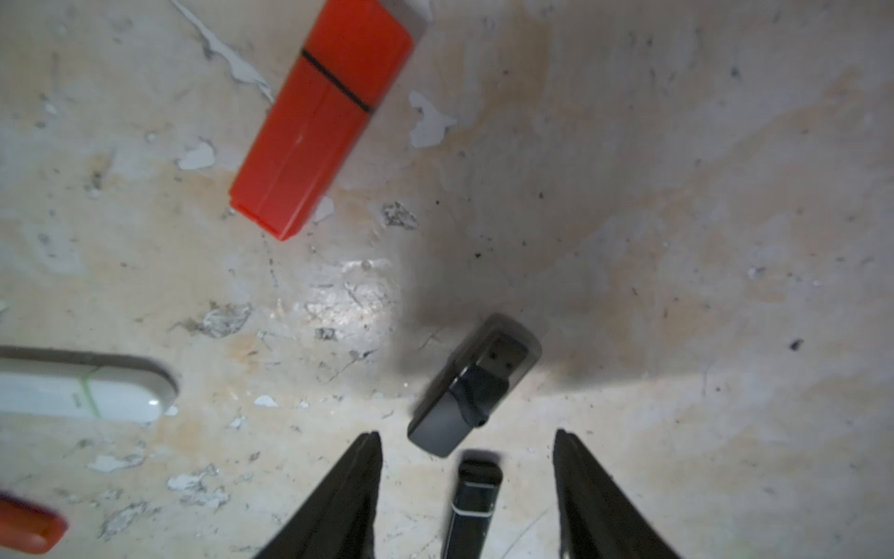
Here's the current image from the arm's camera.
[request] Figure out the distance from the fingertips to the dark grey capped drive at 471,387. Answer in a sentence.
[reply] The Euclidean distance from the gripper fingertips to the dark grey capped drive at 471,387 is 0.7 in.
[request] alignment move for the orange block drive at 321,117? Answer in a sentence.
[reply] In the plane at right angles to the fingers, the tool must move to align with the orange block drive at 321,117 by 1.2 in left and 3.4 in up.
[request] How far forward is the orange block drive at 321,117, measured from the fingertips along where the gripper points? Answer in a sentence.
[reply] Ignoring sideways offset, the orange block drive at 321,117 is ahead of the fingertips along the gripper's pointing direction by 0.5 in.
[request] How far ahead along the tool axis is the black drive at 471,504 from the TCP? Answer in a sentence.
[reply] In the pointing direction, the distance still to close between the jaws and the black drive at 471,504 is 0.4 in.
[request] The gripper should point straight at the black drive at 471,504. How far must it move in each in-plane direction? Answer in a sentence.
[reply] For a straight-on approach to the black drive at 471,504, shift the end effector 0.2 in right and 1.6 in down.
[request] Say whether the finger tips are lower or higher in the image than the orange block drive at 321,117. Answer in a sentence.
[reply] The finger tips are lower in the image.
